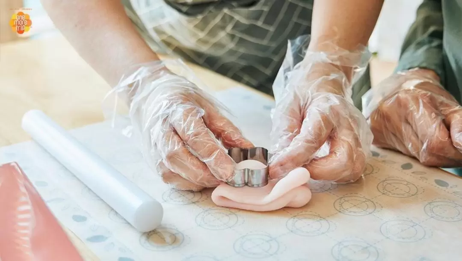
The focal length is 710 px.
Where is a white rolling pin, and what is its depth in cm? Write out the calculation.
Position in the image: (94, 172)
Opposite edges: (25, 114), (158, 225)
Span in the image = √((158 − 25)² + (225 − 114)²) = 173 px
True span ≈ 17.6 cm
Depth = focal length × true span ÷ span in the image = 710 × 17.6 ÷ 173 = 72.2 cm
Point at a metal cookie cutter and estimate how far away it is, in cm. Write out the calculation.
Position in the image: (249, 173)
Opposite edges: (249, 149), (250, 186)
Span in the image = √((250 − 249)² + (186 − 149)²) = 37 px
True span ≈ 3.8 cm
Depth = focal length × true span ÷ span in the image = 710 × 3.8 ÷ 37 = 72.9 cm
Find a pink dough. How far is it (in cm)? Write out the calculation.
Position in the image: (267, 193)
Opposite edges: (213, 201), (308, 189)
Span in the image = √((308 − 213)² + (201 − 189)²) = 96 px
True span ≈ 9.6 cm
Depth = focal length × true span ÷ span in the image = 710 × 9.6 ÷ 96 = 71.0 cm
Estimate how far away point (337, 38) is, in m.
0.861
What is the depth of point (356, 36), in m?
0.870
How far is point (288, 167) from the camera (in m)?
0.728
